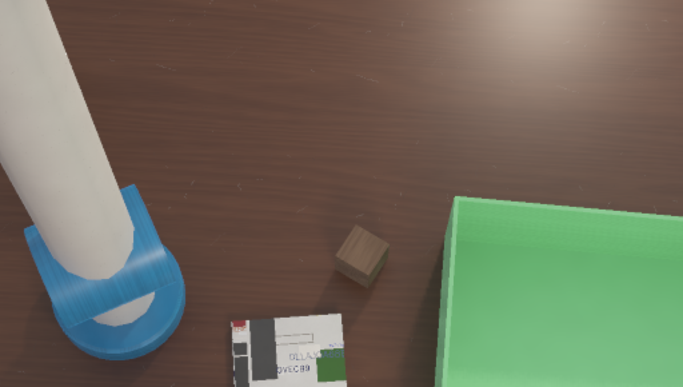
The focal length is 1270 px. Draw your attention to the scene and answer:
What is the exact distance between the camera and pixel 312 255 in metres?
1.455

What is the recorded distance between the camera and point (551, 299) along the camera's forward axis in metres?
1.434

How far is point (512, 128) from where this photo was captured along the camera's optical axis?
152.1 cm

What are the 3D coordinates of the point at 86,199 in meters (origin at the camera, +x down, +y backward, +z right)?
(0.005, -1.111, -0.221)

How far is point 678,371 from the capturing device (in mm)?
1403

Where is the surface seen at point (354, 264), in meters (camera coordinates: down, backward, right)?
(0.079, -1.404, 0.014)

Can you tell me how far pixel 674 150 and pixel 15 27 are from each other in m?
0.890

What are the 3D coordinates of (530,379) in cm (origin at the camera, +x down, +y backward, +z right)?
(20.6, -139.7, 20.9)

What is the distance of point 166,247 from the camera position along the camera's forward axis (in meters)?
1.423

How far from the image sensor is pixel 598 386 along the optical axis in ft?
4.577

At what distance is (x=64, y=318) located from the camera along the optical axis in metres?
1.262

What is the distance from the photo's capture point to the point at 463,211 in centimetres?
138.0

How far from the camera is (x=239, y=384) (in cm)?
138.2
